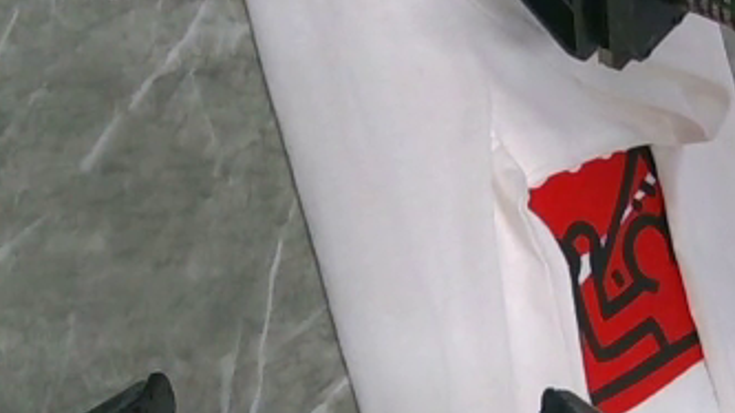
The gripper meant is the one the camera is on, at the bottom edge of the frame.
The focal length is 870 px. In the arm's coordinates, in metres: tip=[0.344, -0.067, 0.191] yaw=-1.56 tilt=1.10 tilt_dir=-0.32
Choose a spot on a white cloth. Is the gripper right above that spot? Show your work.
White cloth: pixel (427, 102)
Going straight down, the gripper lands at: (104, 402)
Error right in the image ≈ 0.126 m
Error up in the image ≈ 0.129 m
Image right, in the arm's axes = (cos(yaw), sin(yaw)) = (cos(-1.56), sin(-1.56)) = (0.011, -1.000)
Image up, in the arm's axes = (-sin(yaw), cos(yaw)) = (1.000, 0.011)
Move = error right · image right + error up · image up = 0.126 · (0.011, -1.000) + 0.129 · (1.000, 0.011) = (0.130, -0.125) m
Goal = tip + move = (0.344, -0.067) + (0.130, -0.125) = (0.474, -0.192) m
Distance to move = √(0.130² + (-0.125)²) = 0.180 m
Lined up (within 0.02 m)? 0.180 ≥ 0.02, so no
